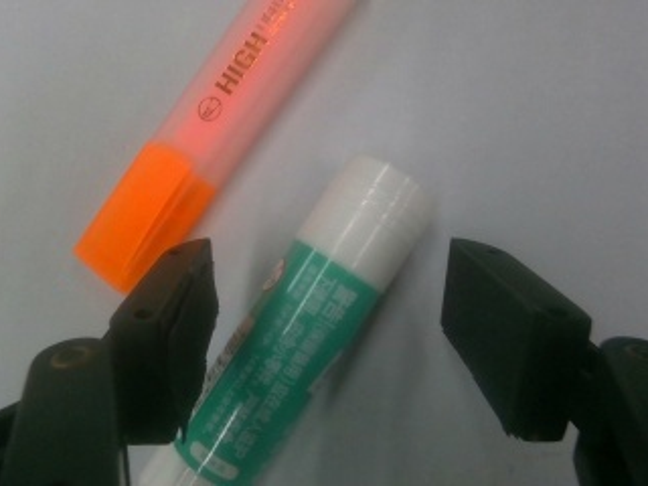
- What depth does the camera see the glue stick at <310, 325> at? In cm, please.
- 10cm
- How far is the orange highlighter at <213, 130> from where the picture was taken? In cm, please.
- 12cm
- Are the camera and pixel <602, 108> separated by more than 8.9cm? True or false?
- true
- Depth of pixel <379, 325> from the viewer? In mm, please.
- 124mm
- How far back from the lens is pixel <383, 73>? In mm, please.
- 134mm
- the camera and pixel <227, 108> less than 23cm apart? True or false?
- true
